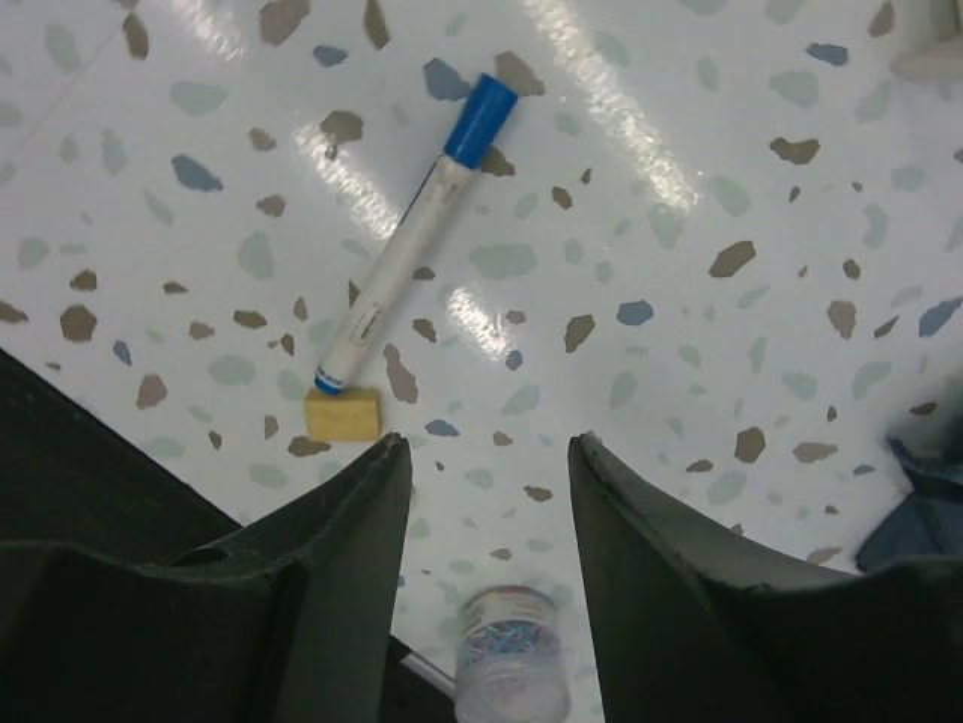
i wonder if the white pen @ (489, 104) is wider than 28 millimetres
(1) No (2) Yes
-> 1
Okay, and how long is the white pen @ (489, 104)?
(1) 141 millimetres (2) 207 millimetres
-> 1
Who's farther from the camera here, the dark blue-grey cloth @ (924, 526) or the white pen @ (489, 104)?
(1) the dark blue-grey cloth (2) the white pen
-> 1
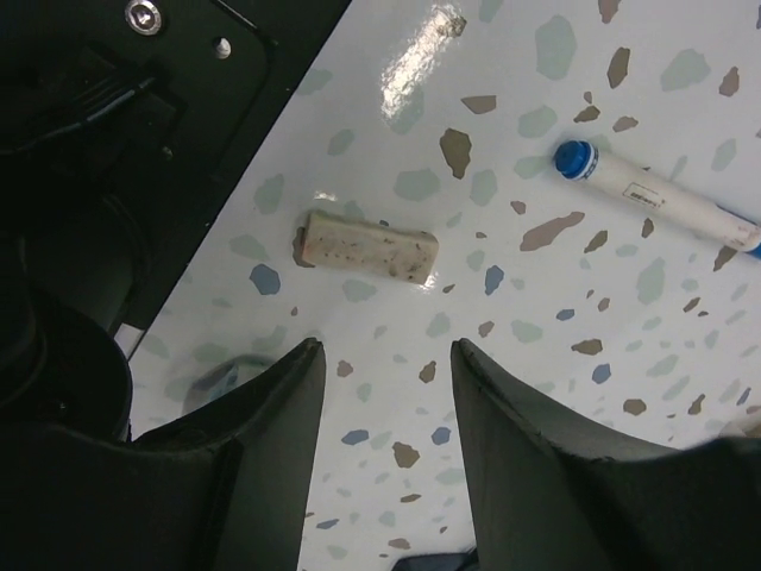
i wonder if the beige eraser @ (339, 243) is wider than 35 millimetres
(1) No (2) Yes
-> 1
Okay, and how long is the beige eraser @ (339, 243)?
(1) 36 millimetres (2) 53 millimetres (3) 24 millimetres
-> 2
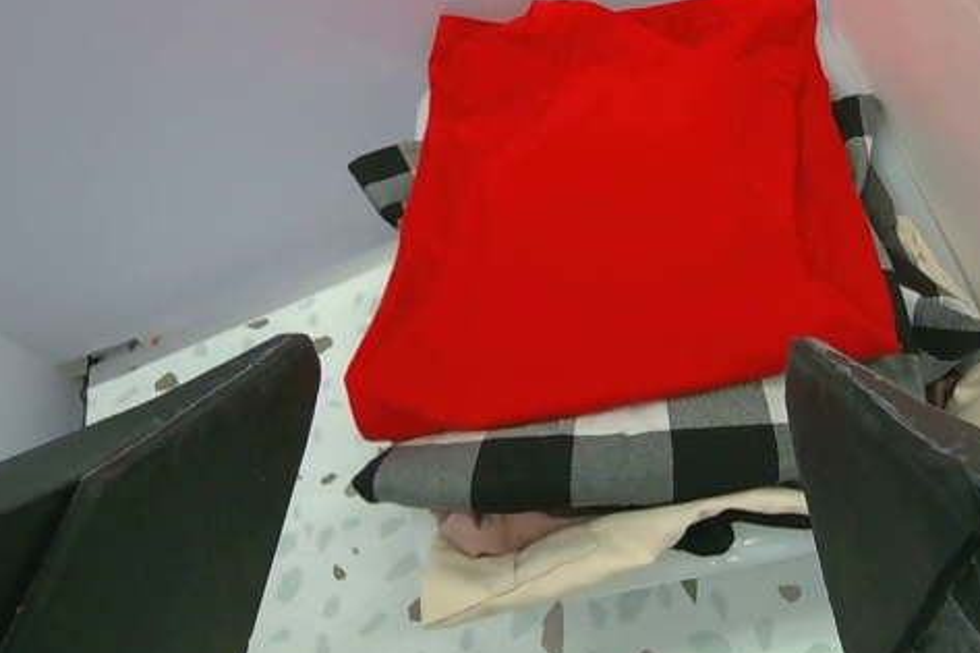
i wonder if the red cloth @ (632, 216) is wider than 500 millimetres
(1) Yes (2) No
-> 2
